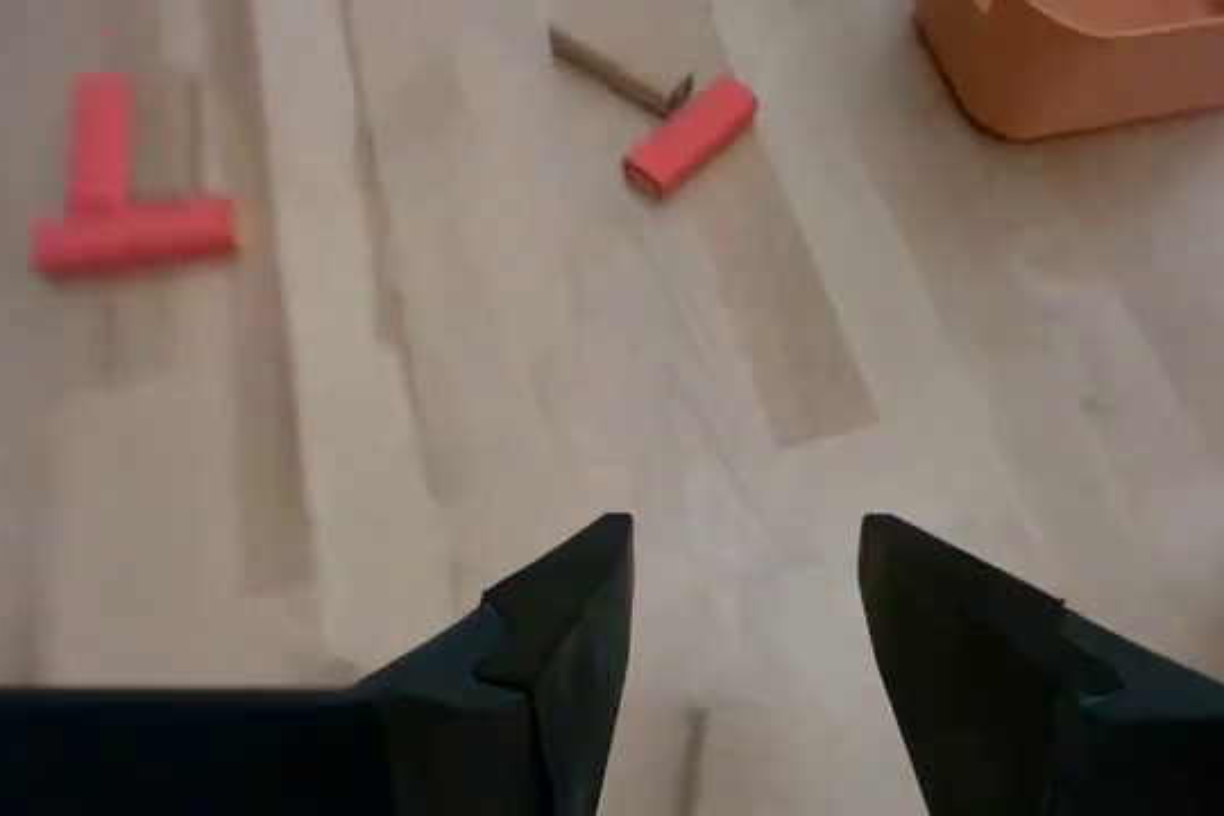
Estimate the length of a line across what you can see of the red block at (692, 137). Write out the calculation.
True span ≈ 2.7 cm
Endpoints: (674, 116), (709, 157)
Apparent span = √((709 − 674)² + (157 − 116)²) = 54 px
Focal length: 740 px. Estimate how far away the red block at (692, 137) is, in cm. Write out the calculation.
Depth = focal length × true span ÷ apparent span = 740 × 2.7 ÷ 54 = 37.0 cm
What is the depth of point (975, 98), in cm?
37.1
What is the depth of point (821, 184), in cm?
36.1
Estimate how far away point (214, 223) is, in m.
0.31
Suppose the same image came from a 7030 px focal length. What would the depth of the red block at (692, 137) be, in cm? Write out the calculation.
Depth = focal length × true span ÷ apparent span = 7030 × 2.7 ÷ 54 = 351.5 cm
